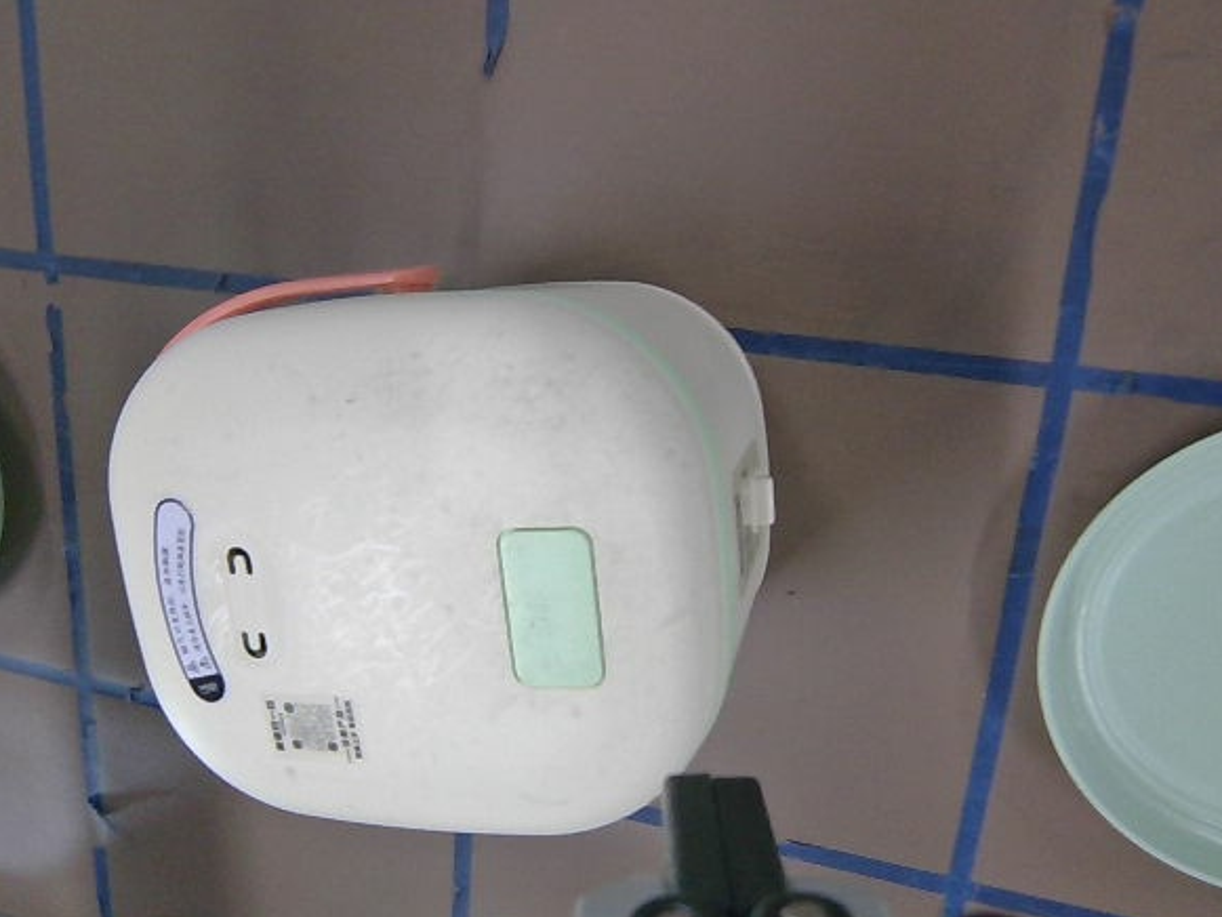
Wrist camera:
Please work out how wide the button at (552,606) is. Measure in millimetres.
25mm
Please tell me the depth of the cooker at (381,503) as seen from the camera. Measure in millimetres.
265mm
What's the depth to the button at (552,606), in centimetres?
26.1cm
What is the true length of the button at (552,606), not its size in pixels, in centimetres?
4.5cm
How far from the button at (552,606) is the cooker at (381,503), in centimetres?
5.4cm
